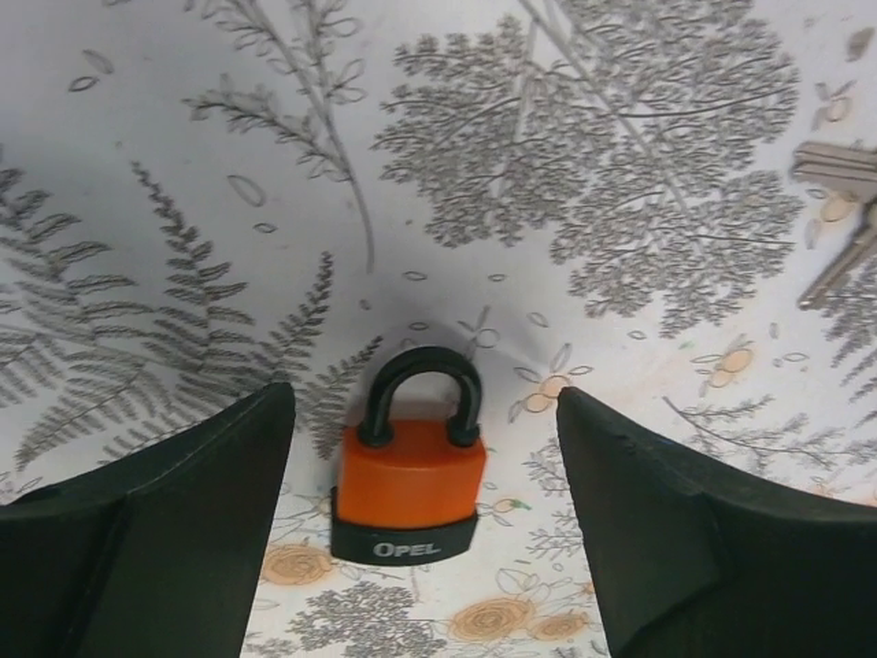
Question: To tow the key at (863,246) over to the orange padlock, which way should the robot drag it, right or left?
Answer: left

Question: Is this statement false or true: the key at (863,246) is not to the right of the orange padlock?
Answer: false

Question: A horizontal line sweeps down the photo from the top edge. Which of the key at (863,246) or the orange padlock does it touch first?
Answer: the key

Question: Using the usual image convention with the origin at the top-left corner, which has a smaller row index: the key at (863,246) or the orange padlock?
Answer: the key

